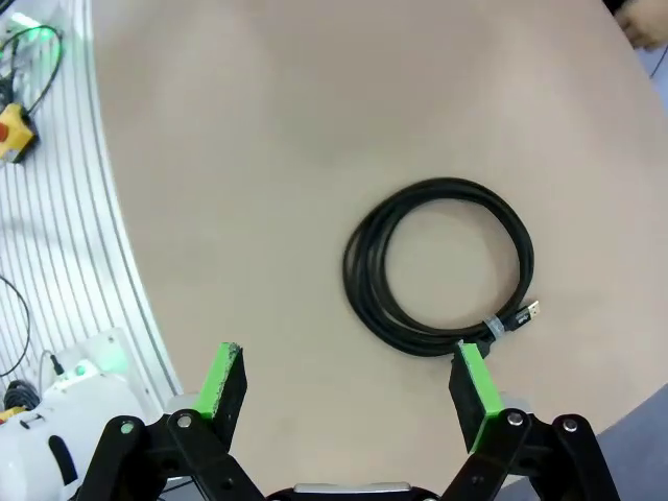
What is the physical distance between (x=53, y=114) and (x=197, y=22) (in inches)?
15.22

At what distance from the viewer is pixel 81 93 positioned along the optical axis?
491mm

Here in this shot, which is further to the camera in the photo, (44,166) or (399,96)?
(44,166)

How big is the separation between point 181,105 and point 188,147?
0.153 ft

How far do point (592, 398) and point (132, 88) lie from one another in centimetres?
56.8

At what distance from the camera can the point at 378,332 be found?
300 millimetres

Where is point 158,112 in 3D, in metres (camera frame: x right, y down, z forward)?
(-0.176, -0.145, 0.327)

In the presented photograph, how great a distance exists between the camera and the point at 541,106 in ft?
1.00

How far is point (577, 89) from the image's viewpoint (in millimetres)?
302

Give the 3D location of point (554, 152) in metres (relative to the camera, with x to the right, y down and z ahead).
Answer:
(0.204, -0.098, 0.303)

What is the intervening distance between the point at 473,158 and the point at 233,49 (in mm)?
251

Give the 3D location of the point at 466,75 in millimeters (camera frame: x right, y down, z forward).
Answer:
(121, -170, 310)

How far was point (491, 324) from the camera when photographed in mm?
285

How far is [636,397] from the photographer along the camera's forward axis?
291mm

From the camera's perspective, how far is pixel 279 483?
0.31 metres

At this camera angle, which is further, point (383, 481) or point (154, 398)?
point (154, 398)

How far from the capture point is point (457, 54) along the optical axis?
31.1 centimetres

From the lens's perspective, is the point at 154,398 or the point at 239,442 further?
the point at 154,398

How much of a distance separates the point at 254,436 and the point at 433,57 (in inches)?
15.30

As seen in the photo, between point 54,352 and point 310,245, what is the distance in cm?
49.9

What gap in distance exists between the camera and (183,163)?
1.060 feet
